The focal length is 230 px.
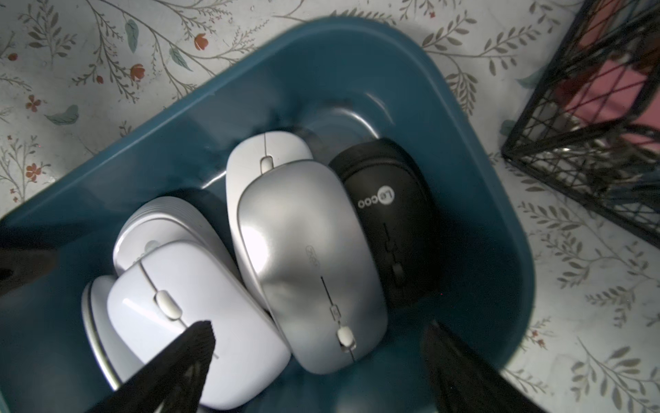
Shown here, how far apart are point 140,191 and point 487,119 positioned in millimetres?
230

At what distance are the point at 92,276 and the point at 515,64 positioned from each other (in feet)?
0.997

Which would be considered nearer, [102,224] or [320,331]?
[320,331]

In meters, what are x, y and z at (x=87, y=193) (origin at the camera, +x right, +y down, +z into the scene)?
(-0.124, -0.004, 0.123)

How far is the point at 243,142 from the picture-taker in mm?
138

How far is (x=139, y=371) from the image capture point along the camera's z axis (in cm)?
6.7

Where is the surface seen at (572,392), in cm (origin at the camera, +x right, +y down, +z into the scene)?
(16.8, 11.8, 15.4)

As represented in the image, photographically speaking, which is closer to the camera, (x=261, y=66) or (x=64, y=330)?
(x=261, y=66)

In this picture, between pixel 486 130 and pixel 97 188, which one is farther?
pixel 486 130

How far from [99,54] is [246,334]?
21.9 centimetres

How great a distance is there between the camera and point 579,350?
153mm

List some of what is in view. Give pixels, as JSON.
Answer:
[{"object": "silver-grey oval plastic mouse", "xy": [307, 257]}]

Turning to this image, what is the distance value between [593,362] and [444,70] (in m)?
0.206

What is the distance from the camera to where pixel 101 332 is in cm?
12.4

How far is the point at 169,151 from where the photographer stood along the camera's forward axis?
0.126m

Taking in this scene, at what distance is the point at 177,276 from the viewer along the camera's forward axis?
11.8 centimetres

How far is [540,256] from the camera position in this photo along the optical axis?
0.507 ft

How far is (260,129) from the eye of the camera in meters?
0.148
